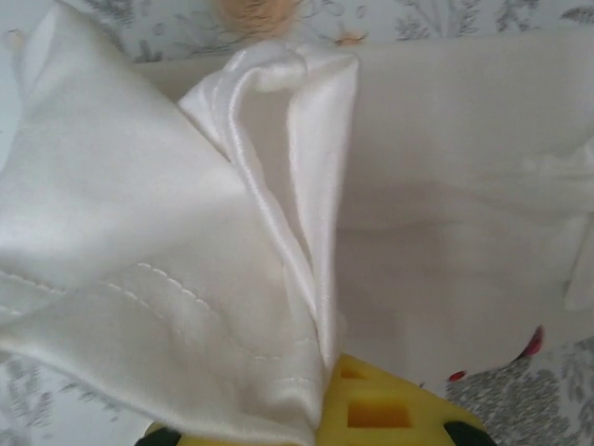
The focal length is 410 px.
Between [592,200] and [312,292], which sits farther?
[592,200]

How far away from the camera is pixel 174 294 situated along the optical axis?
2.76 inches

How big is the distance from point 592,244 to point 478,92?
0.125 metres

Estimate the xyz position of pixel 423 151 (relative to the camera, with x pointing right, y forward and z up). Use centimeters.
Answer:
(6.8, 22.0, 3.8)

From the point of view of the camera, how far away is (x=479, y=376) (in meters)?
0.245

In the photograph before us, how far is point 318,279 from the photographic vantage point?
0.078 m

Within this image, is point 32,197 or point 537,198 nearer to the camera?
point 32,197

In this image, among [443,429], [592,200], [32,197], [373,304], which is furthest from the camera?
[592,200]

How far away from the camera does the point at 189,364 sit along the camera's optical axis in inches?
2.51

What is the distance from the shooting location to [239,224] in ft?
0.282

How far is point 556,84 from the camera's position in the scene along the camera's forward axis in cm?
23.5

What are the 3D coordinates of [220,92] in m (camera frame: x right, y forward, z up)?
(-0.015, 0.079, 0.025)

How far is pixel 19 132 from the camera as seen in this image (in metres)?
0.096

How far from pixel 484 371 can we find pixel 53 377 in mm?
233

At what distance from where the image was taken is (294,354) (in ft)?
0.241

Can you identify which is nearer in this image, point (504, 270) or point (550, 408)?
point (504, 270)

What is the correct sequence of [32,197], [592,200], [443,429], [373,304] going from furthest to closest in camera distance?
1. [592,200]
2. [373,304]
3. [32,197]
4. [443,429]

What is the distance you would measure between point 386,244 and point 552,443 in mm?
183

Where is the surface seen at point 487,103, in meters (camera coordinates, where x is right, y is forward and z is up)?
(0.106, 0.226, 0.067)

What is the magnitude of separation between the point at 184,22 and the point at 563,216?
238mm

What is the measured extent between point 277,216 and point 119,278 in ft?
0.098

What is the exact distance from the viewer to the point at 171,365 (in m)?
0.062

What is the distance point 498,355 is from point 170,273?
0.778ft
